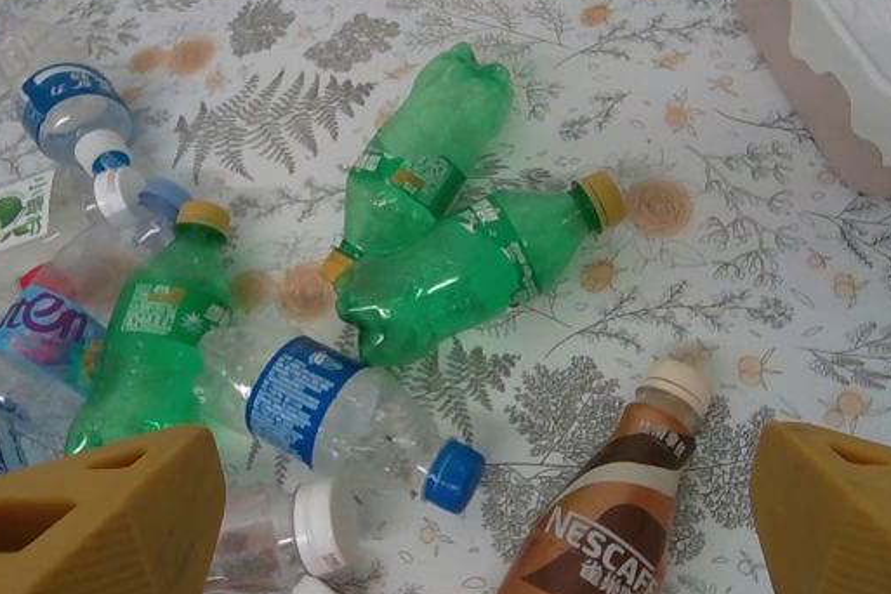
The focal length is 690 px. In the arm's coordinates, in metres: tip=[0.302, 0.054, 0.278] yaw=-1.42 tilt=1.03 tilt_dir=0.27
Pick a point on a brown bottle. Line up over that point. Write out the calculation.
Brown bottle: at (591, 565)
Spot straight below the gripper: (590, 570)
Error right in the image ≈ 0.001 m
Error up in the image ≈ 0.002 m
Image right, in the arm's axes = (cos(yaw), sin(yaw)) = (cos(-1.42), sin(-1.42)) = (0.150, -0.989)
Image up, in the arm's axes = (-sin(yaw), cos(yaw)) = (0.989, 0.150)
Move = error right · image right + error up · image up = 0.001 · (0.150, -0.989) + 0.002 · (0.989, 0.150) = (0.002, -0.001) m
New position = tip + move = (0.302, 0.054) + (0.002, -0.001) = (0.304, 0.053) m
Length of the move = √(0.002² + (-0.001)²) = 0.002 m
Already lined up (within 0.02 m)? 0.002 < 0.02, so yes
